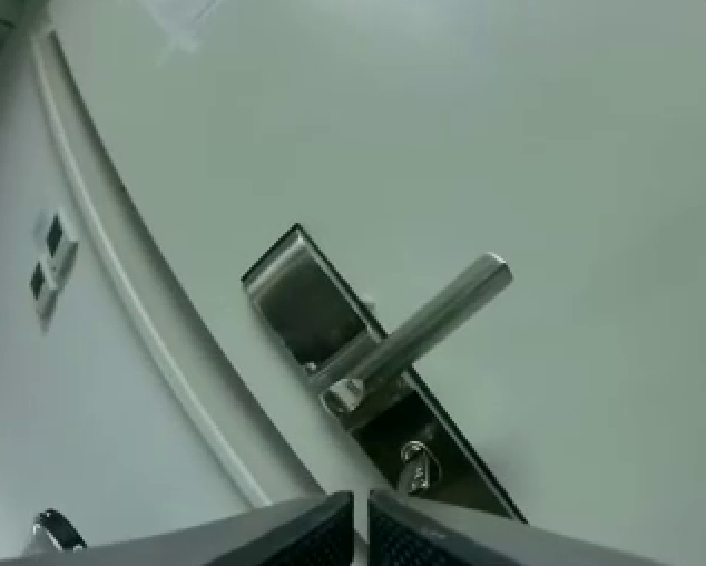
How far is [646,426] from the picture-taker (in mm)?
184

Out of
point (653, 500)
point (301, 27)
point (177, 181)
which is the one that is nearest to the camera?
point (653, 500)

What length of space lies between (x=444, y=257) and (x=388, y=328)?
0.217 feet

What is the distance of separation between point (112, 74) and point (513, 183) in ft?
1.62

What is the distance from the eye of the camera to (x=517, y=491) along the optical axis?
0.21 m

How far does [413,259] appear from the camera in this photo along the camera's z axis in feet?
0.80

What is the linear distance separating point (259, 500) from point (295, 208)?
29.8 centimetres

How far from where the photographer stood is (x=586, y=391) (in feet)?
0.66

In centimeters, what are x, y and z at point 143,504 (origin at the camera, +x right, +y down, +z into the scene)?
(-33.4, 33.5, 41.2)

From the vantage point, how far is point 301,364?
0.26m

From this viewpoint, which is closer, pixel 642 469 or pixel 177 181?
pixel 642 469

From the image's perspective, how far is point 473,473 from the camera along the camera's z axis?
8.45 inches

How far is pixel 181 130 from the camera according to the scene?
31.7 cm

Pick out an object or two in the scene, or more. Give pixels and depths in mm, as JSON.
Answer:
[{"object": "lever handle", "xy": [424, 333], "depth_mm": 176}]

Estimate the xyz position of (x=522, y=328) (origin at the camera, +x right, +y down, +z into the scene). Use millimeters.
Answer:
(118, 30, 217)

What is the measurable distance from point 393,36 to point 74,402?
0.69m

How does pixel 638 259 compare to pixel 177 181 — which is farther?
pixel 177 181

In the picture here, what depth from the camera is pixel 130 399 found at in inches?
16.09
